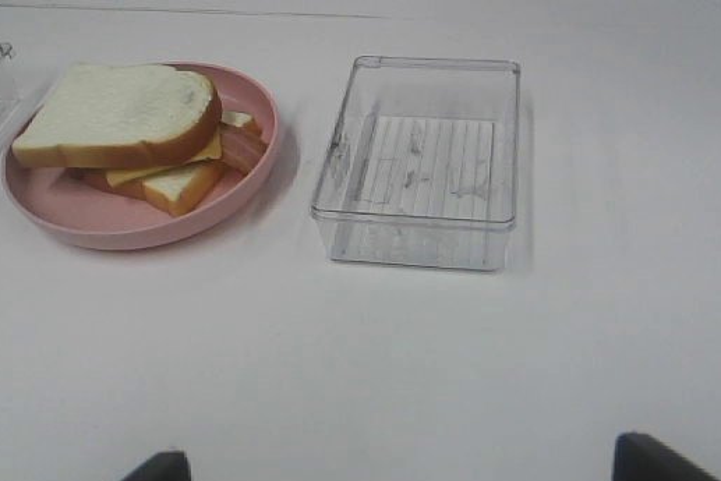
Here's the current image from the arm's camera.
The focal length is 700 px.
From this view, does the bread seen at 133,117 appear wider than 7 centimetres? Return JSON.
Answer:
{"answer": true}
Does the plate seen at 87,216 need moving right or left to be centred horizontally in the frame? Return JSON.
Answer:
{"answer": "right"}
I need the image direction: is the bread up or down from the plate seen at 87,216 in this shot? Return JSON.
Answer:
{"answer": "up"}
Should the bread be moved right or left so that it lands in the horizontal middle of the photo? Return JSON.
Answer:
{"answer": "right"}
